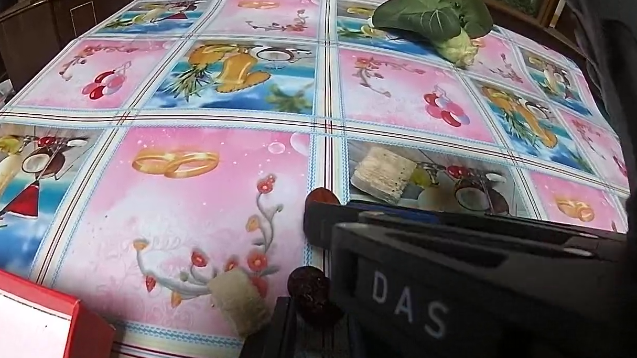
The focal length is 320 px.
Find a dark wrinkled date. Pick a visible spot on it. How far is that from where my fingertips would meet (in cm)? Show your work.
Where the fingertips would meet: at (321, 308), depth: about 13.1 cm
Dark wrinkled date: at (314, 297), depth: about 12.2 cm
Forward = object depth - fingertip depth = 12.2 - 13.1 = -0.9 cm
Right of the fingertips: about -0.2 cm
Down from the fingertips: about -0.7 cm
Distance = sqrt(forward^2 + right^2 + down^2) = sqrt((-0.9)^2 + (-0.2)^2 + (-0.7)^2) = 1.2 cm
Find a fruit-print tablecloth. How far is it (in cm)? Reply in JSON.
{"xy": [199, 237], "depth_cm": 14.6}
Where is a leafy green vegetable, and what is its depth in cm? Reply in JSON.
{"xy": [435, 17], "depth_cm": 29.2}
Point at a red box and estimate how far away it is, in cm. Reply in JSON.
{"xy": [84, 342], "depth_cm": 7.8}
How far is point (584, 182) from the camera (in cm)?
22.7
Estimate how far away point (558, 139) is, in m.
0.265
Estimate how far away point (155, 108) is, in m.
0.199
